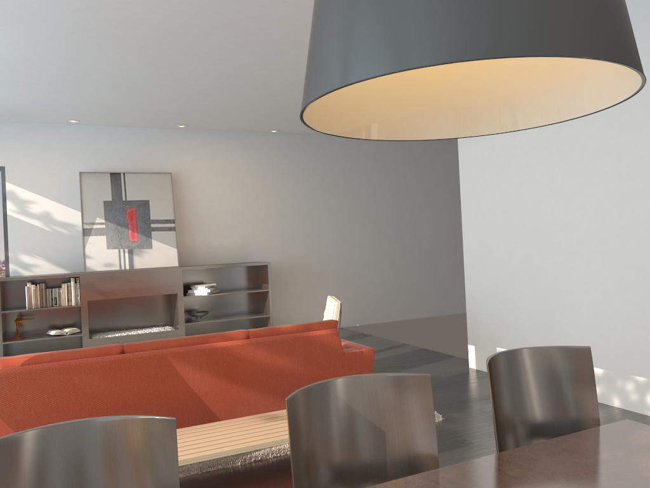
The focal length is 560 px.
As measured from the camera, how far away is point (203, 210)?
8314 mm

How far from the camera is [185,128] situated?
812 centimetres

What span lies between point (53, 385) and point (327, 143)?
676 cm

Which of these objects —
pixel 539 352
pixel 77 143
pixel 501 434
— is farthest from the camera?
pixel 77 143

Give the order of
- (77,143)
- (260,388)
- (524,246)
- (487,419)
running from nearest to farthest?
(260,388), (487,419), (524,246), (77,143)

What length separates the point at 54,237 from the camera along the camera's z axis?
7.46m

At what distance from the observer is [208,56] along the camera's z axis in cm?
515

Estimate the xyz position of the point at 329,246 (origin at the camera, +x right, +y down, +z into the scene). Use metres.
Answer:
(0.08, 0.12, 9.18)

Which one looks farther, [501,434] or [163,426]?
[501,434]

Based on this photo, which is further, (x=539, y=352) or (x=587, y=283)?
(x=587, y=283)

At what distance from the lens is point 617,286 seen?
14.3 ft

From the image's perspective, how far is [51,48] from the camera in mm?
4778

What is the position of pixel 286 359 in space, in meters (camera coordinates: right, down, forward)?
(-0.25, 0.78, 3.66)

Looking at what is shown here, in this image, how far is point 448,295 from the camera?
10162 mm

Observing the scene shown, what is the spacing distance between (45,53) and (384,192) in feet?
19.5

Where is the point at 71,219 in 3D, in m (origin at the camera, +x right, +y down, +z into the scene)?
(-3.40, -0.26, 7.55)

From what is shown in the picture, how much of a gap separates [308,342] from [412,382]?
2020mm

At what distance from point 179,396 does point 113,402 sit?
0.37 meters

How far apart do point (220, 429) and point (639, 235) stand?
3.27m

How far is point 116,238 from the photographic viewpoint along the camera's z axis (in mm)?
7509

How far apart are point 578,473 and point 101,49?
479 centimetres

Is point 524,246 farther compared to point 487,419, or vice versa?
point 524,246

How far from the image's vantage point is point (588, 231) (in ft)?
15.0
